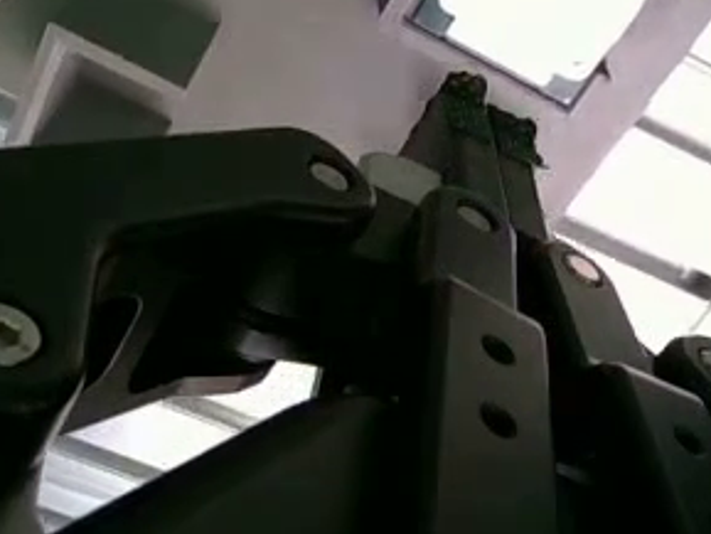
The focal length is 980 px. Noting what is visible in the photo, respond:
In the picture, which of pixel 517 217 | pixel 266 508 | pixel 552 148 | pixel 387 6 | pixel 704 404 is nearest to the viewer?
pixel 266 508

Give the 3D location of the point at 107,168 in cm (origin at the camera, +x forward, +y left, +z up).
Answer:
(9.7, 2.4, 1.0)

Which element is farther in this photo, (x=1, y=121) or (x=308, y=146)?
(x=1, y=121)

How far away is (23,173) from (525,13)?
162mm

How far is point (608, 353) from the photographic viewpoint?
11.0 cm

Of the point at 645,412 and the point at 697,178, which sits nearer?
the point at 645,412

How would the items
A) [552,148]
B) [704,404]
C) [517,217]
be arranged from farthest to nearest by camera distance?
[552,148] > [517,217] > [704,404]

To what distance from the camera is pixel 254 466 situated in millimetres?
77

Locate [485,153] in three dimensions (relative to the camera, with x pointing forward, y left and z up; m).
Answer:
(0.146, -0.020, 0.017)

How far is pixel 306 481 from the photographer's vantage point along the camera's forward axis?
3.07 inches

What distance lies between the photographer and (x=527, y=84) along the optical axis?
241 millimetres

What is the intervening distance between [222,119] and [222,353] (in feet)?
0.55

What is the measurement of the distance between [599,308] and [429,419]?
0.05m

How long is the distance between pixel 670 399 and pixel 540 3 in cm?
14.8

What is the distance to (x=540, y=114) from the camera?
0.26 meters

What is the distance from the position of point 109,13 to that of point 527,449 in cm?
18.3

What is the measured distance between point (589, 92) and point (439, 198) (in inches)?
5.83

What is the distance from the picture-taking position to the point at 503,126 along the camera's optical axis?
6.18 inches

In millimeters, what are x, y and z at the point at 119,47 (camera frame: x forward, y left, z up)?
(220, 53, 49)

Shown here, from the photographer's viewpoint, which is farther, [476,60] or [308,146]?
[476,60]

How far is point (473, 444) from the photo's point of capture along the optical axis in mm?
79

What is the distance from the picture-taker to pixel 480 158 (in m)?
0.14

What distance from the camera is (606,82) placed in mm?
251
